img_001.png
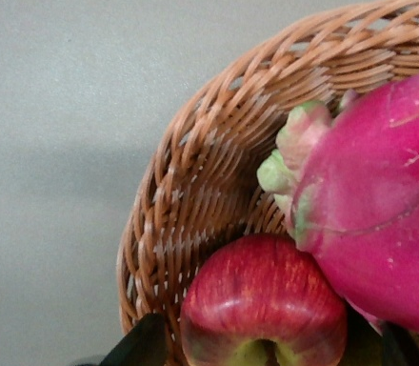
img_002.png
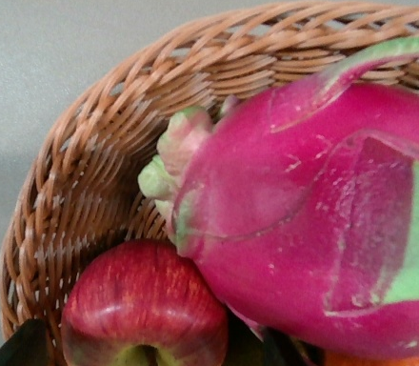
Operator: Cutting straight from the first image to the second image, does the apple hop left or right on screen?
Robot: Left
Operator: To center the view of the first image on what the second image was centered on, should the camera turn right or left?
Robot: Right
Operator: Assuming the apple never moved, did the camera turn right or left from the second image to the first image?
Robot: Left
